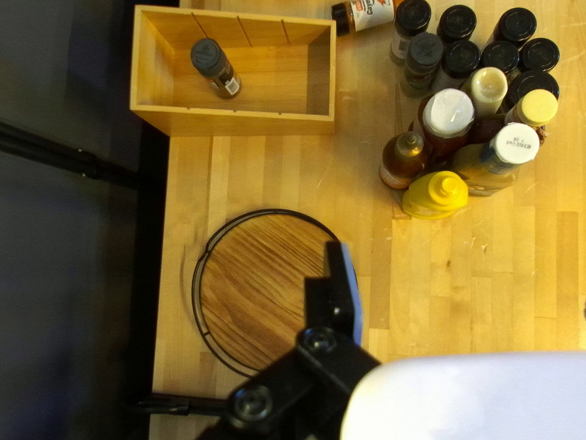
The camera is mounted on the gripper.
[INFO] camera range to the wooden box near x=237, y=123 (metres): 0.632
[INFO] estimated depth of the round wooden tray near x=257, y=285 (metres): 0.650
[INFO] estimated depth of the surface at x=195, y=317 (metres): 0.660
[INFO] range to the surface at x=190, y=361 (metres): 0.679
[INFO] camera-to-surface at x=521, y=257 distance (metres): 0.628
